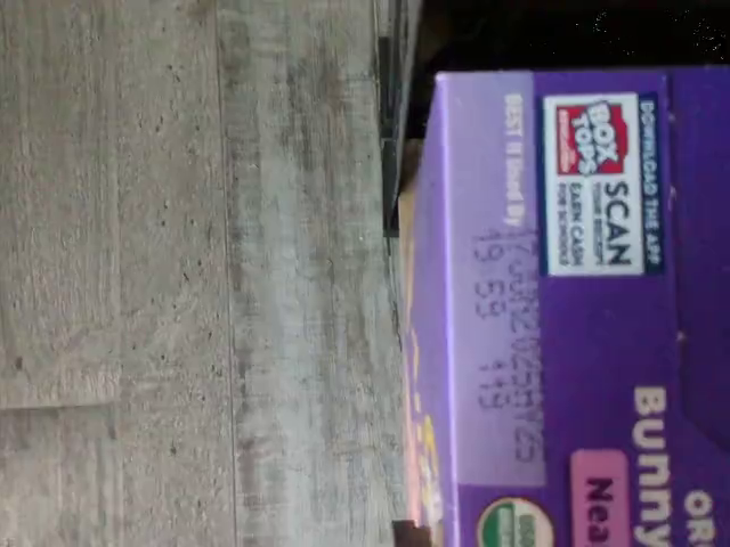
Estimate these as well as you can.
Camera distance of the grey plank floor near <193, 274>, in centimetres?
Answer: 36.7 cm.
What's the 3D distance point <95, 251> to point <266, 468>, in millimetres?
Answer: 146 mm.
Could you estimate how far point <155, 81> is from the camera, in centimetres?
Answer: 37.5 cm.
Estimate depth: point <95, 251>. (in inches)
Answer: 14.4 in.
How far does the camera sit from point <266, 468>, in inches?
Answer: 14.1 in.
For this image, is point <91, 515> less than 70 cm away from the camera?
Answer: Yes.
